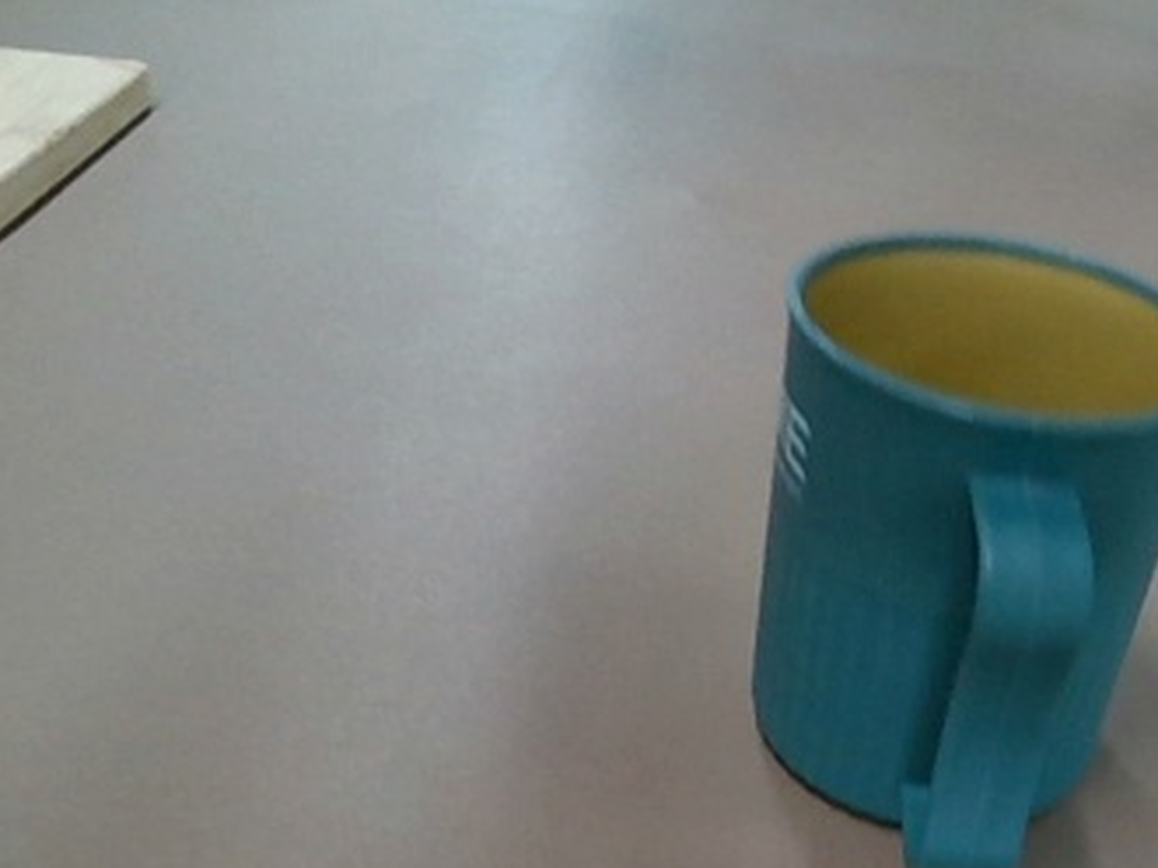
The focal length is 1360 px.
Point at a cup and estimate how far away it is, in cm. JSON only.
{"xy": [970, 540], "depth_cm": 22.8}
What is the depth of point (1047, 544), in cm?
21.1
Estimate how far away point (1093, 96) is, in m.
0.793
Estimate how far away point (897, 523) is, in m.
0.233
